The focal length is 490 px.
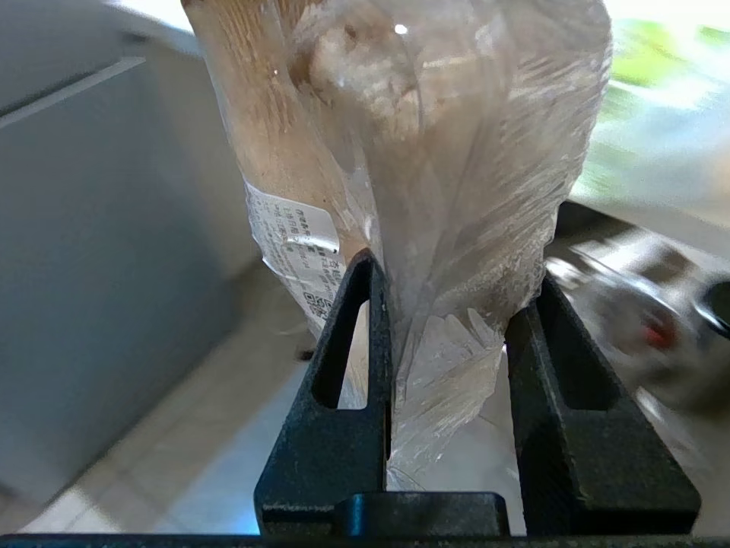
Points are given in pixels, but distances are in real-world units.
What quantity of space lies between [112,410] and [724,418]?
1.43m

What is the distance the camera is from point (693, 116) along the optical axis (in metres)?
0.42

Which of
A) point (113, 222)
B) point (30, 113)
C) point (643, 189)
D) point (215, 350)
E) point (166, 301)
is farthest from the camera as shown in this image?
point (215, 350)

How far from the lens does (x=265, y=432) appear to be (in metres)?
1.21

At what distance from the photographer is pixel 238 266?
1.42 metres

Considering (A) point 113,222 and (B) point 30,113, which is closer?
(B) point 30,113

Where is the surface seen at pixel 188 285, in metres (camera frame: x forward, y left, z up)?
(1.169, 0.400, -0.026)

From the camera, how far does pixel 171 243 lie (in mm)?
1075

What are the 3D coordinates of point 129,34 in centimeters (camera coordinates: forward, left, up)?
(83.3, 38.0, 38.9)

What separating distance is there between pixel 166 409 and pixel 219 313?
263mm

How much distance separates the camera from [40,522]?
43.47 inches

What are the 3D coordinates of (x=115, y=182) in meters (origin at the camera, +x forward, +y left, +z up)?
(0.919, 0.443, 0.164)

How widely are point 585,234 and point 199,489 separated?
1291 mm

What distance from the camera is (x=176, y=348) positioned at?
1.22 m

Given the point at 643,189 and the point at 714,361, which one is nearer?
the point at 643,189

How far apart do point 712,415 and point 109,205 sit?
1.40 metres

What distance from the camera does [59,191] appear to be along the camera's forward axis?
84.7 centimetres

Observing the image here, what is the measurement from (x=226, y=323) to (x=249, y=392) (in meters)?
0.19

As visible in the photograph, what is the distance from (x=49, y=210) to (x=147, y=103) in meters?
0.24

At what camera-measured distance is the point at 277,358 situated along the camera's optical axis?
1343 millimetres

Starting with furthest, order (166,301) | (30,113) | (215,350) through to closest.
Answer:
1. (215,350)
2. (166,301)
3. (30,113)

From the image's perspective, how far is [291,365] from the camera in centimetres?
132.1
